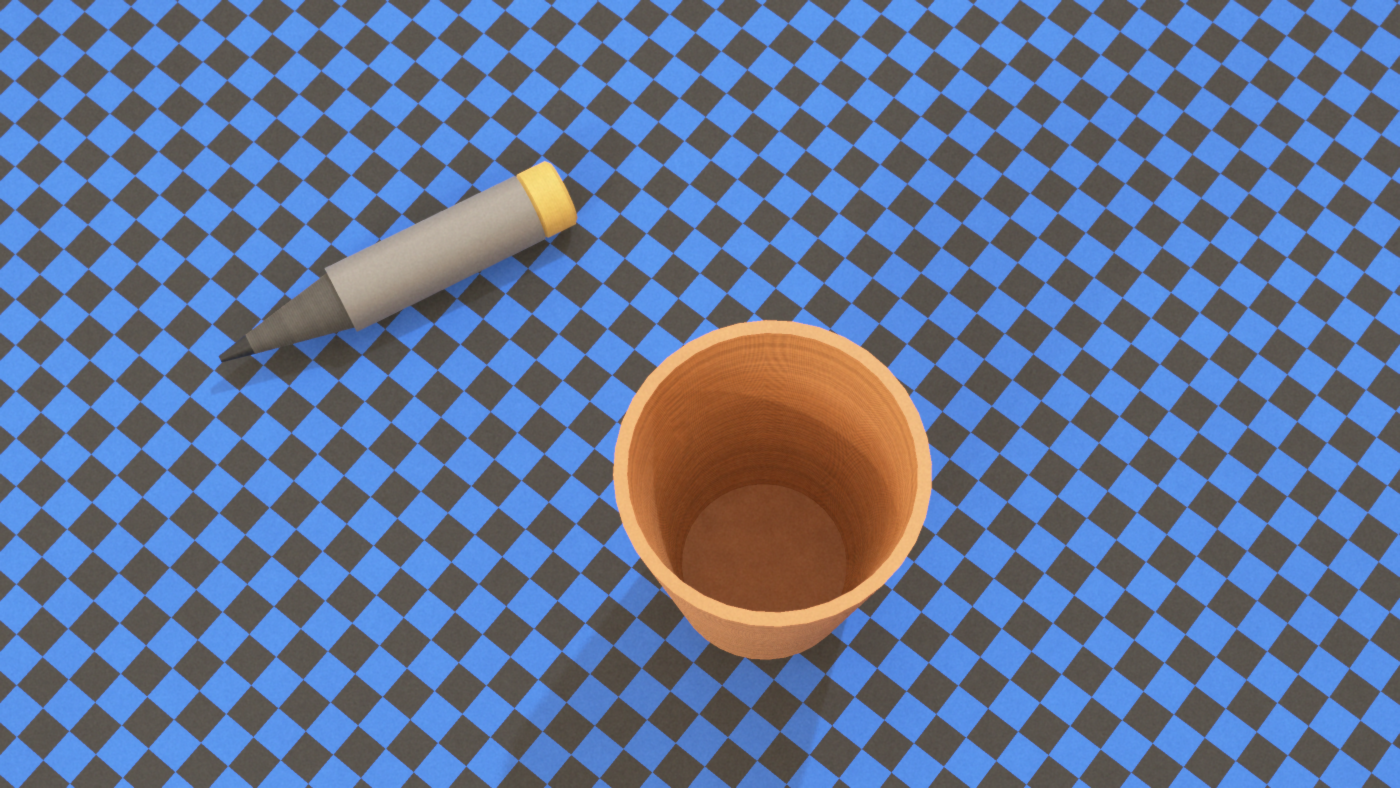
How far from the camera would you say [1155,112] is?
56.2 centimetres

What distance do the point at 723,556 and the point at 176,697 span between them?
5.62 inches

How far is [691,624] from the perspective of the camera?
50.8cm

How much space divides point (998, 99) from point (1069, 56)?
24mm

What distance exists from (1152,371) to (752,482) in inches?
4.37

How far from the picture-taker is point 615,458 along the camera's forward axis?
0.439 m

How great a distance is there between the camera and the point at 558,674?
0.515 metres

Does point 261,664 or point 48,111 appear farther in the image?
point 48,111

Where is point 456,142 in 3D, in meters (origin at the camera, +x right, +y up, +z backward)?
(-0.067, 0.069, -0.562)

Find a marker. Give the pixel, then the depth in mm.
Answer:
[420,261], 531 mm

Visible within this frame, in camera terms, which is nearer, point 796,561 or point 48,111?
point 796,561

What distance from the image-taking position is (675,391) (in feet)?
1.491

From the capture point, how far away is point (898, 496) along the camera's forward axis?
45.7cm

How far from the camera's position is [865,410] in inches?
18.16

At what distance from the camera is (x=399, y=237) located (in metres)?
0.534

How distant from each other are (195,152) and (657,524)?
0.595 ft

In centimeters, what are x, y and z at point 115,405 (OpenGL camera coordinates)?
(-15.5, -0.3, -53.8)
